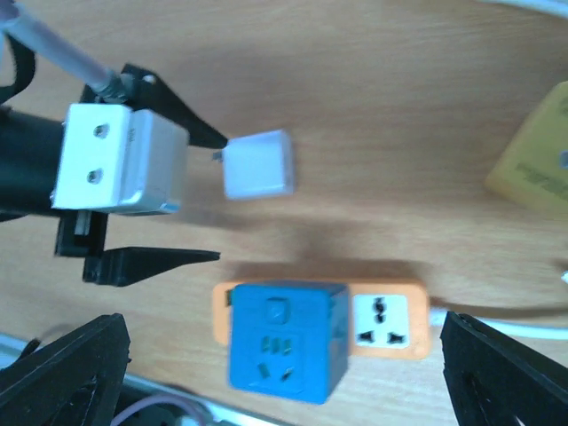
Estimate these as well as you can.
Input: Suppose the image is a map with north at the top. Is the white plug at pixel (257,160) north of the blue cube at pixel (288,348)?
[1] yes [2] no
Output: 1
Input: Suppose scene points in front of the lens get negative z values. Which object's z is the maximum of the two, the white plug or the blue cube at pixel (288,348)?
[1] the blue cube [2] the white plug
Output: 1
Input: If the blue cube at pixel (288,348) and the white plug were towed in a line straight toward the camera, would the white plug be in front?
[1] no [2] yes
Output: 1
